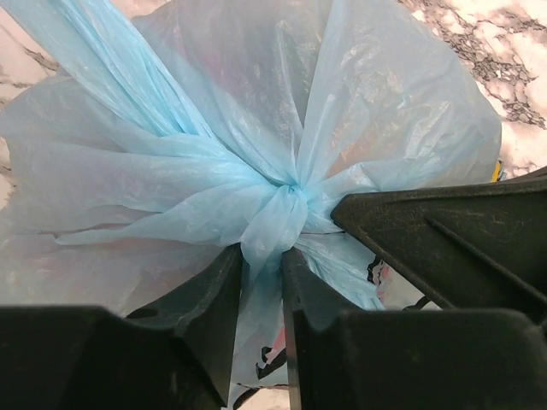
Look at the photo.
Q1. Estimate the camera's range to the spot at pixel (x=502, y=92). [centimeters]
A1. It's 34.7 centimeters away.

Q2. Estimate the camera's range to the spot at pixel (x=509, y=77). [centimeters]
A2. It's 34.9 centimeters away.

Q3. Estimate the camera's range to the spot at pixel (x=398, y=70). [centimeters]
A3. It's 16.7 centimeters away.

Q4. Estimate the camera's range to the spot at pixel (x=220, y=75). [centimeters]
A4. It's 15.6 centimeters away.

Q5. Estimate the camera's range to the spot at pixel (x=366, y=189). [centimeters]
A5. It's 14.8 centimeters away.

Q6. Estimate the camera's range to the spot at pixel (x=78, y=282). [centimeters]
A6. It's 16.8 centimeters away.

